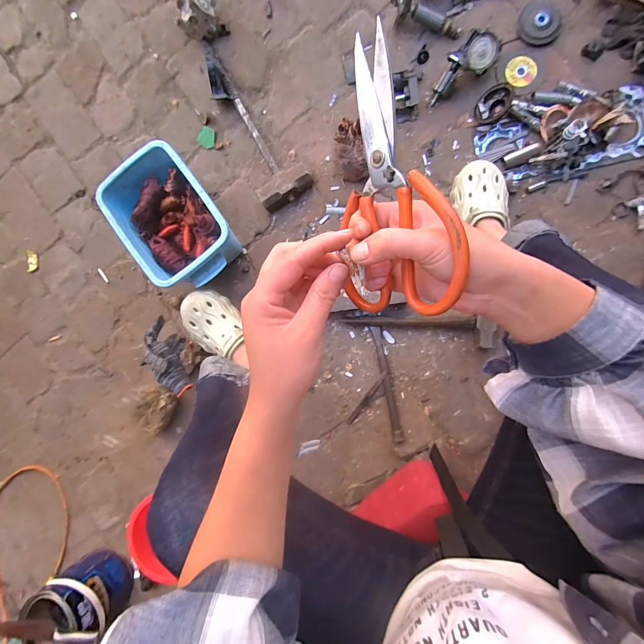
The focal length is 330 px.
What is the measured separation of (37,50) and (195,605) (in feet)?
4.102

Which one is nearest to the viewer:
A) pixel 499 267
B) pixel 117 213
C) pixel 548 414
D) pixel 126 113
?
pixel 499 267

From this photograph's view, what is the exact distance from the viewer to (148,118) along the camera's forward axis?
2.686ft

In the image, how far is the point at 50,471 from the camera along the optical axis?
0.864m

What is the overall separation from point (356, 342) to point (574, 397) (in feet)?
1.749

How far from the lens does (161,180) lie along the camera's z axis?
699 millimetres

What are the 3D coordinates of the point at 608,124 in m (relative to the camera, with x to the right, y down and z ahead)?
(0.552, -0.381, 0.638)

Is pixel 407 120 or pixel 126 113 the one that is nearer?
pixel 407 120

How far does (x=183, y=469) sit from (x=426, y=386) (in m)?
0.568

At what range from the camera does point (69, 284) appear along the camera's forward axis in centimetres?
85.3

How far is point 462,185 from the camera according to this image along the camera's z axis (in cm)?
67.6

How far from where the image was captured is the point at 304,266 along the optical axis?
23.1 centimetres

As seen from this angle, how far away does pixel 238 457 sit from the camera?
0.256 m

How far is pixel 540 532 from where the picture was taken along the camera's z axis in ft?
1.230

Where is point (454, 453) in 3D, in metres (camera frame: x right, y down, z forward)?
(0.302, 0.301, 0.756)

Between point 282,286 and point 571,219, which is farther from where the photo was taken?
point 571,219

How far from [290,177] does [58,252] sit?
2.098 feet

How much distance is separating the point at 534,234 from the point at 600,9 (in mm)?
586

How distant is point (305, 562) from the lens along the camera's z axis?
0.353m

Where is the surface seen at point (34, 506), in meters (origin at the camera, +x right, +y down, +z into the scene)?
(-0.779, 0.499, 0.897)

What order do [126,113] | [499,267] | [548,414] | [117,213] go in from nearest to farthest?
1. [499,267]
2. [548,414]
3. [117,213]
4. [126,113]

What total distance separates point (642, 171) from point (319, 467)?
0.917 metres

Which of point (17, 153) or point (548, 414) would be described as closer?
point (548, 414)
